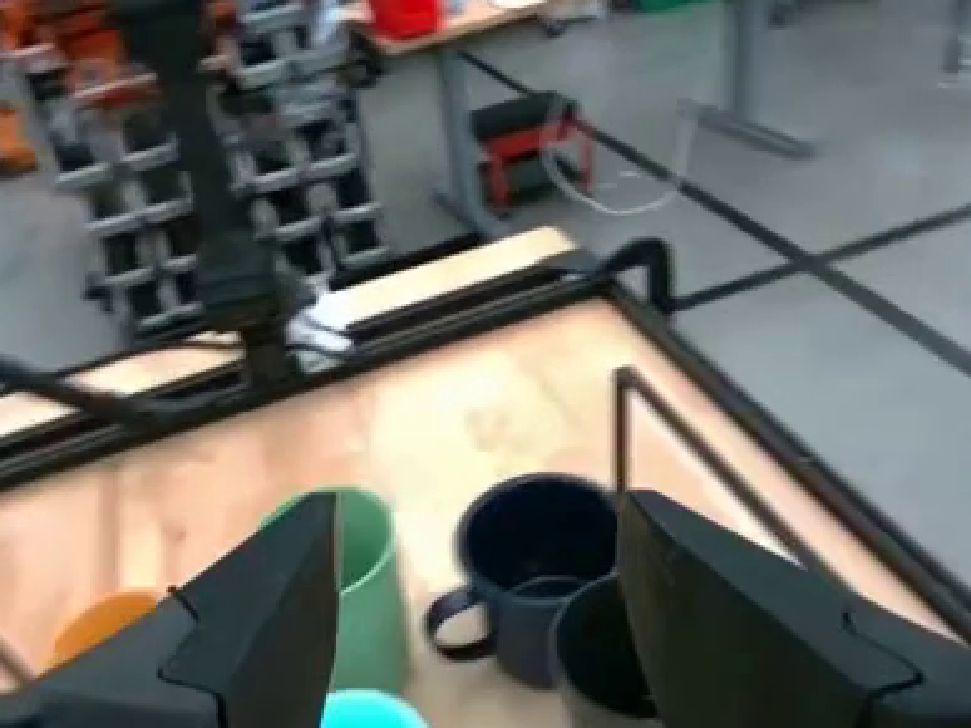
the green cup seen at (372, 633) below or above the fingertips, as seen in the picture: Below
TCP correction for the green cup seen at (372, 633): Left: 0.026 metres and down: 0.225 metres
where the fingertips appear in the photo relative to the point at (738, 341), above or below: Below
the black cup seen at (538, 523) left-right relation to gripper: Right
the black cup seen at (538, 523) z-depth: 0.511 metres
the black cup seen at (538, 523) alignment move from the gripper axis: Right: 0.076 metres and down: 0.205 metres
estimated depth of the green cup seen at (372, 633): 0.440 metres
